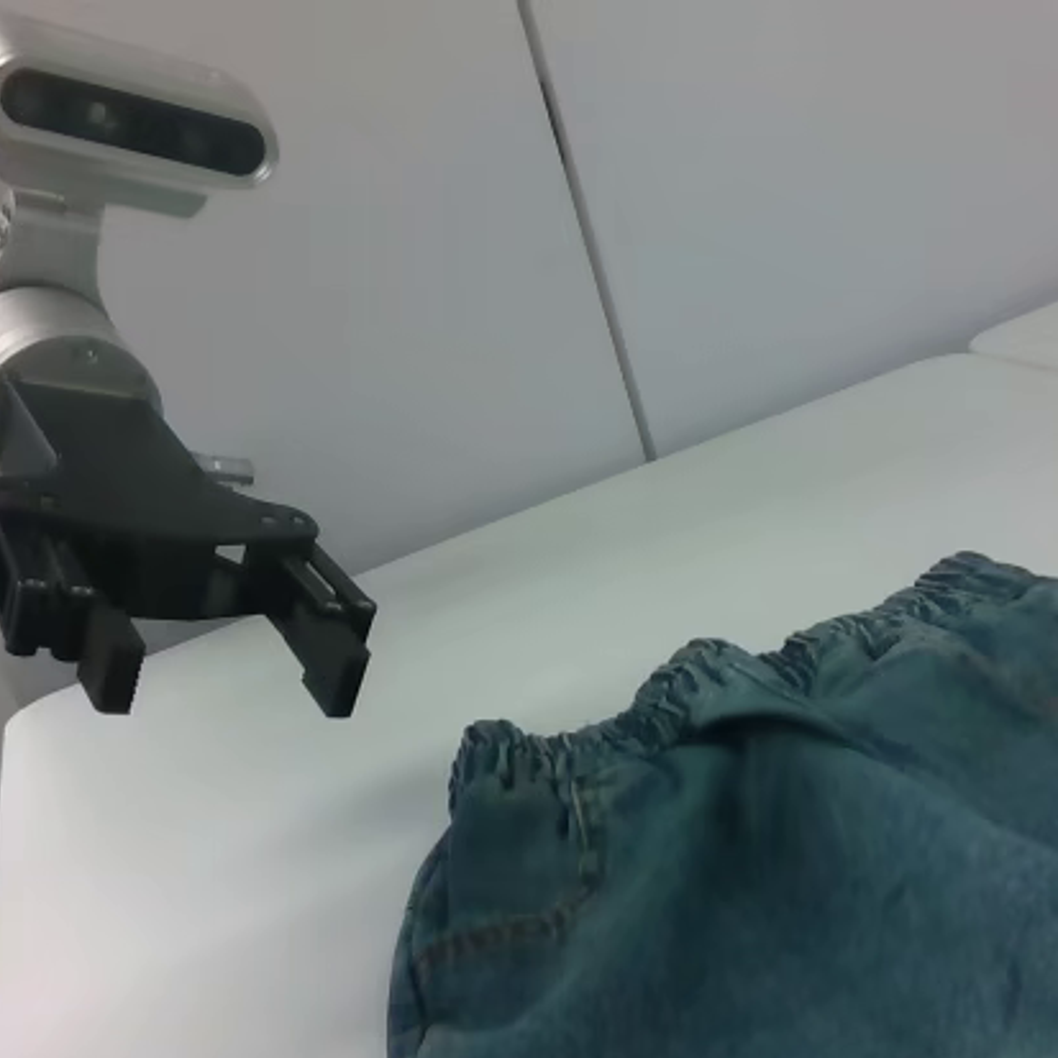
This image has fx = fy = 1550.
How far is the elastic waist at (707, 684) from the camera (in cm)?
61.9
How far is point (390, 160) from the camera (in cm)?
81.0
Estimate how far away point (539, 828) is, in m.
0.551
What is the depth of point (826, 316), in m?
0.913
